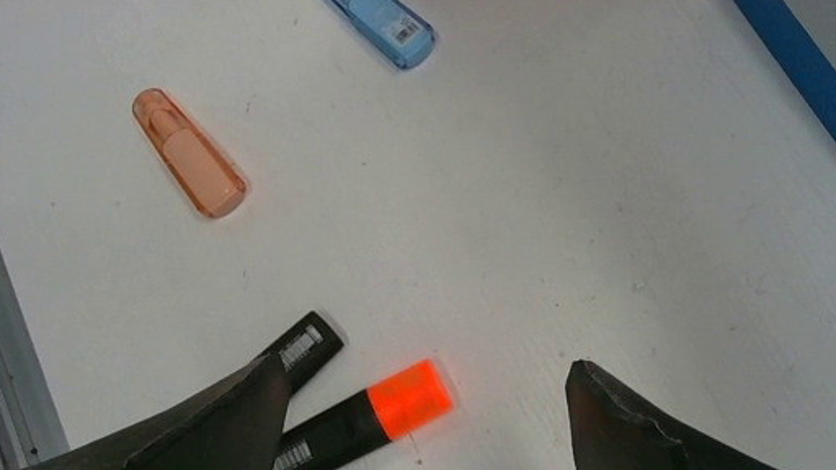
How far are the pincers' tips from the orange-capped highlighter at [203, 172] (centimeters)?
23.1 cm away.
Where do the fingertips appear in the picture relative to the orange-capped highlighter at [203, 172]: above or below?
The fingertips appear below the orange-capped highlighter at [203, 172] in the picture.
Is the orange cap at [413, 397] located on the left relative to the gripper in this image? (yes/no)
yes
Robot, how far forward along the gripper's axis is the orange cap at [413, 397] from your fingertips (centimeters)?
Roughly 6.9 cm ahead of the tips.
